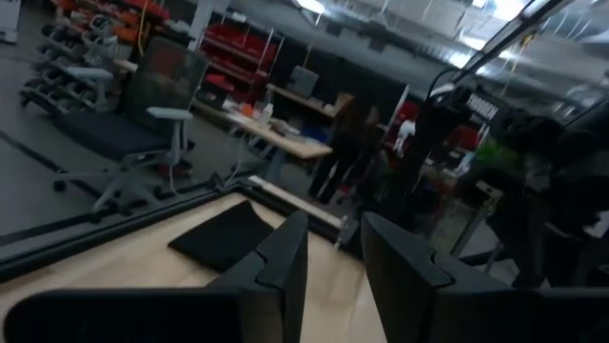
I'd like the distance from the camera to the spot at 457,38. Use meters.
3.95 m
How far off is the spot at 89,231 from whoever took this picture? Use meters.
0.45 m
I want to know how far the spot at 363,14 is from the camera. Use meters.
4.42 m
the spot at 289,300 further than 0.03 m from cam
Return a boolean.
True
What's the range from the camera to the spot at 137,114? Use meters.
2.17 m
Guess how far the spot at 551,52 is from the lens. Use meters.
3.75 m
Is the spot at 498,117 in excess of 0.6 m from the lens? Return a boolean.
False
